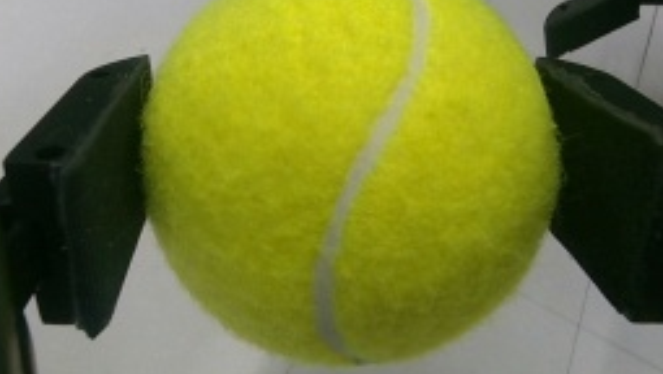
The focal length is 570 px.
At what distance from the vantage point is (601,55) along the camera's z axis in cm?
32.7

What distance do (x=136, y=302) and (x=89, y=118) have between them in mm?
138

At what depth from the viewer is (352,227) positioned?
0.080 metres

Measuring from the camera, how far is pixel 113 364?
7.68 inches

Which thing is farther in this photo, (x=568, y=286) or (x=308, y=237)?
(x=568, y=286)

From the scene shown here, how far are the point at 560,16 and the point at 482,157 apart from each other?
0.594 ft

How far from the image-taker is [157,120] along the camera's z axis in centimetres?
9.2

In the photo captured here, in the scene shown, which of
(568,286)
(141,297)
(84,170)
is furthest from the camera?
(568,286)

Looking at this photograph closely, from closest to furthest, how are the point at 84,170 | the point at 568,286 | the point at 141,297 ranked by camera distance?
the point at 84,170
the point at 141,297
the point at 568,286

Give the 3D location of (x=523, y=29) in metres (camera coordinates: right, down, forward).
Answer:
(0.113, -0.093, 0.330)

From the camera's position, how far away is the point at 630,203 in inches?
3.40

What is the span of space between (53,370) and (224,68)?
6.07 inches

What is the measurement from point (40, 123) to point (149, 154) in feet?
0.059

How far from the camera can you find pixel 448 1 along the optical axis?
87mm

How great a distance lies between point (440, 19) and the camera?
84mm

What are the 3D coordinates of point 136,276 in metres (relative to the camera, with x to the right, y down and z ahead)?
(-0.074, 0.034, 0.212)

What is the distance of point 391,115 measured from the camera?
7.8 centimetres

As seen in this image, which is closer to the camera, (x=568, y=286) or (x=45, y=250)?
(x=45, y=250)

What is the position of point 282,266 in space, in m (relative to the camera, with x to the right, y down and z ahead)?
(-0.007, 0.012, 0.084)

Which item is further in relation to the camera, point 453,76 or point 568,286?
point 568,286

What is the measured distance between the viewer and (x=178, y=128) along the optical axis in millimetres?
87

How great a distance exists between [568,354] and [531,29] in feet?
0.623
